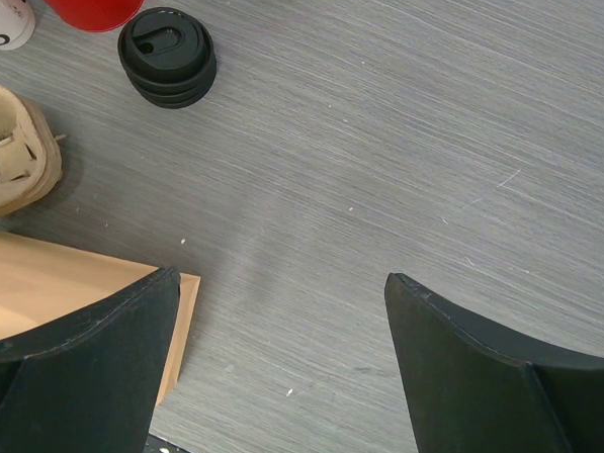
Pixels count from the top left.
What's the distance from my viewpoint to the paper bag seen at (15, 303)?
157 millimetres

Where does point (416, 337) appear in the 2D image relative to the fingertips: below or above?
below

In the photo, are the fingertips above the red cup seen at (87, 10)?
no

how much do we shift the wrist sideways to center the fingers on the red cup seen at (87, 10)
left by 192 millimetres

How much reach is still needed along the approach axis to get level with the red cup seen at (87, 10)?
325 millimetres

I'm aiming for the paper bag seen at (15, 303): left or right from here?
left

